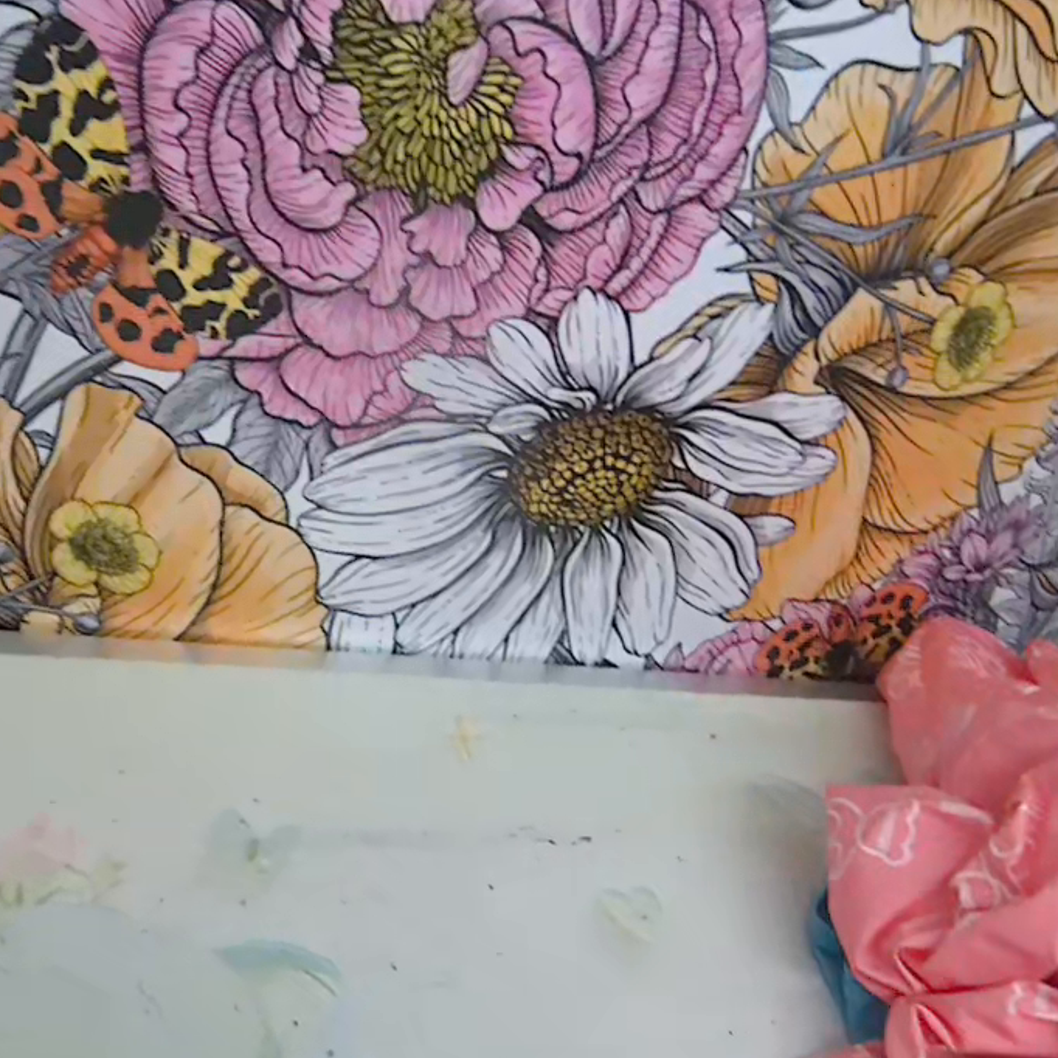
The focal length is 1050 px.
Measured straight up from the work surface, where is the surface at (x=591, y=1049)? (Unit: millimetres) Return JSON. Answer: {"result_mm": 0}
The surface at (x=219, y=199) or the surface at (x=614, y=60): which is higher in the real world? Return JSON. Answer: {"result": "surface at (x=614, y=60)"}
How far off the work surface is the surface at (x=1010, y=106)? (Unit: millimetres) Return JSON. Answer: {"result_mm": 361}
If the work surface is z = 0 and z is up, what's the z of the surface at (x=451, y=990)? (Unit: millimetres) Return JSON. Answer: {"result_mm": 0}
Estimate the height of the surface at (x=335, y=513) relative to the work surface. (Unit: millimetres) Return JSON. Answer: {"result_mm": 76}
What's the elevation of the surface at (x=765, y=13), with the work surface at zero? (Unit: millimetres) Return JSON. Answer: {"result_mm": 366}
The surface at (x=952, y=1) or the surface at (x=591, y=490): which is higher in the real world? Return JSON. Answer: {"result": "surface at (x=952, y=1)"}
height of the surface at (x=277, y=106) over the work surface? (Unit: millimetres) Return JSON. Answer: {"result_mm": 275}
